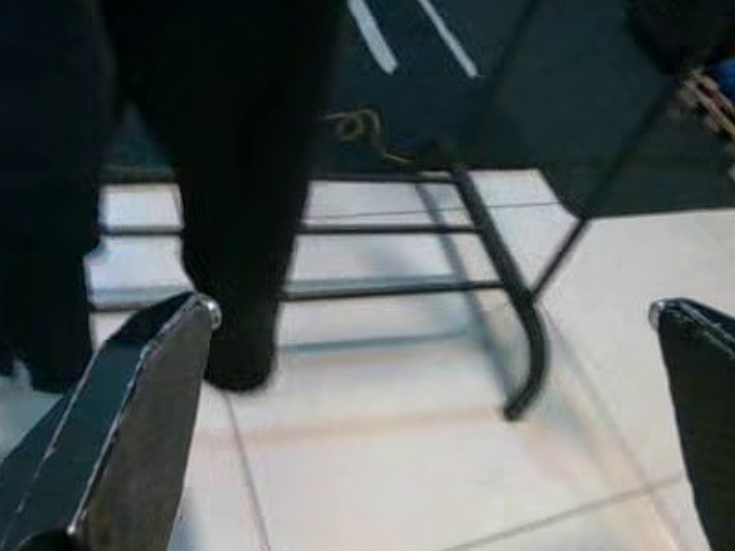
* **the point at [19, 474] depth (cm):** 7.4
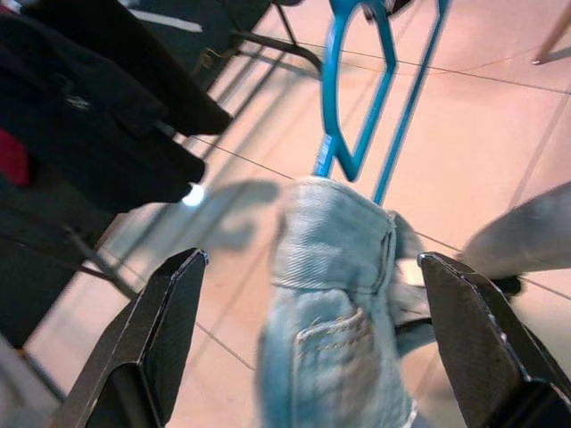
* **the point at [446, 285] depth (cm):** 9.9
